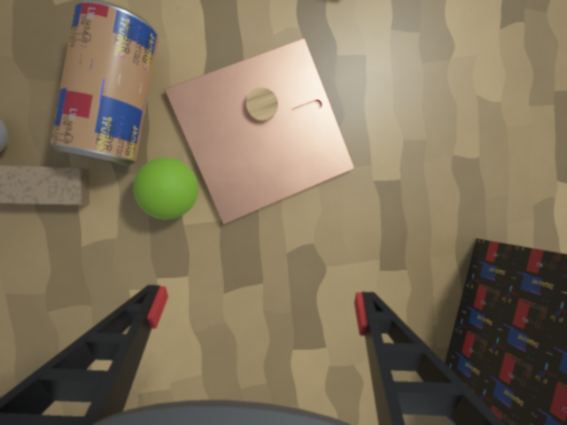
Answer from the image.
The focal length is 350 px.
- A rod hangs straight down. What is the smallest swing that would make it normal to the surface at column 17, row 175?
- 0°
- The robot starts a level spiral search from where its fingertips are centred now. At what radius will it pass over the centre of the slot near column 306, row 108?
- 14 cm
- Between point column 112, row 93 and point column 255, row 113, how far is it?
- 13 cm
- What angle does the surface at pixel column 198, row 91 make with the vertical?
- 90°
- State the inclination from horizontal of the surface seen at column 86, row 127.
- 3°
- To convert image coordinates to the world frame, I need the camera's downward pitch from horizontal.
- 80°
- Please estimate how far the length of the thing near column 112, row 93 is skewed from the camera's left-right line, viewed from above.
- 79°
